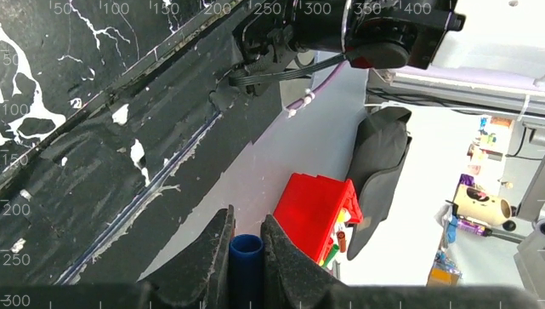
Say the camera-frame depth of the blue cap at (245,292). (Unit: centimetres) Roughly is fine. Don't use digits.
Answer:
eleven centimetres
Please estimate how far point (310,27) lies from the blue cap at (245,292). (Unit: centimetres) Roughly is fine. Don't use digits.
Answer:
twenty-nine centimetres
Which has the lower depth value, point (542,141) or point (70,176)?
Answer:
point (70,176)
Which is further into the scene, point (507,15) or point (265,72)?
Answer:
point (265,72)
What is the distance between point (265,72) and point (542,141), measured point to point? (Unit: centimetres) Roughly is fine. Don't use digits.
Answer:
fifty-two centimetres
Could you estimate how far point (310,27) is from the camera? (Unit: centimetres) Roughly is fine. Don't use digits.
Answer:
thirty-five centimetres
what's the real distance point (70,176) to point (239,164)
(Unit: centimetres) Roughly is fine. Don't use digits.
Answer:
eighteen centimetres
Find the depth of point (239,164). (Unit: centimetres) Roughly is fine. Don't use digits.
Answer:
thirty-six centimetres
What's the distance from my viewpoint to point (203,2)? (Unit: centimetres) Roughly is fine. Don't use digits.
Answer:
twenty-seven centimetres
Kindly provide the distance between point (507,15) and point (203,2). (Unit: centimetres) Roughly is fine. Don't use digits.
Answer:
twenty-two centimetres
